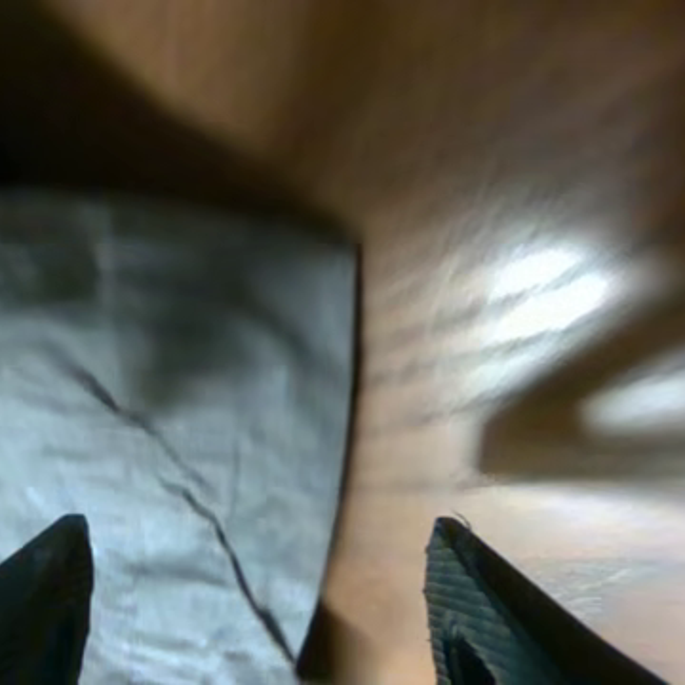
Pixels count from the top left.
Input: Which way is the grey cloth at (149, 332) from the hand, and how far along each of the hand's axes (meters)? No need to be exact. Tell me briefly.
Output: Move the gripper 0.02 metres to the left, 0.03 metres up and 0.03 metres forward.
